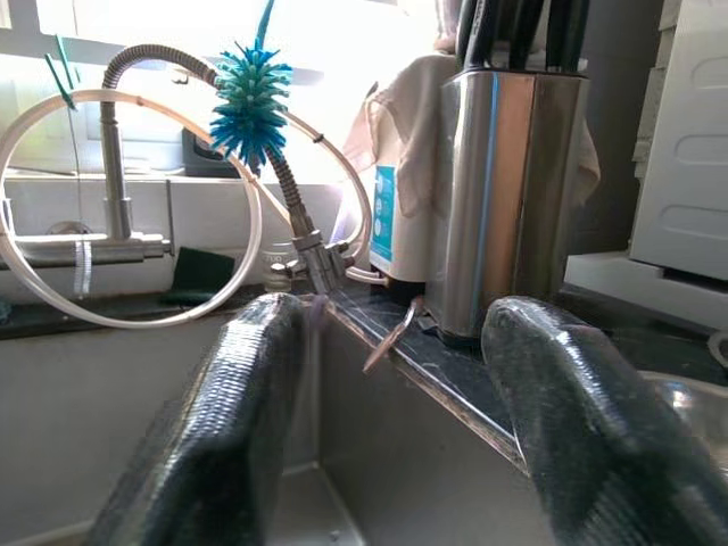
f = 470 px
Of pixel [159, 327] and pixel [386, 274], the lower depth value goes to pixel [159, 327].
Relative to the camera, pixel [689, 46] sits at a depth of fifty-four centimetres.
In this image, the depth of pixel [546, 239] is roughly forty centimetres.
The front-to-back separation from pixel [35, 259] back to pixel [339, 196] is thirteen centimetres.
